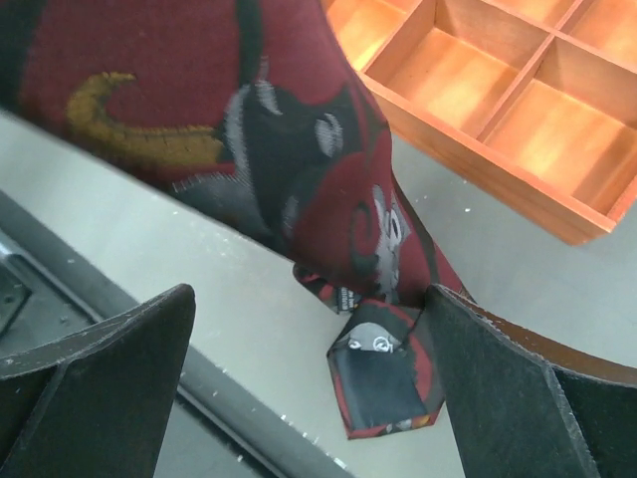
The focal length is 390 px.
the spot at pixel [83, 176] vs the spot at pixel [467, 97] nearer camera:
spot at pixel [467, 97]
depth gap the spot at pixel [81, 299] vs the spot at pixel [228, 447] (inches):
2.1
the spot at pixel [506, 153] camera distance (inches):
10.6
Distance (the spot at pixel [506, 153], the spot at pixel [467, 97]) (inches):
2.0
straight-line distance the spot at pixel [74, 311] to the spot at pixel [83, 176] (inches):
4.7
3D dist the spot at pixel [81, 299] to the spot at pixel [228, 447] (inches):
7.1
the spot at pixel [74, 311] depth (from camera) (inches):
12.8
distance from camera to the spot at pixel [32, 268] (inches):
13.6
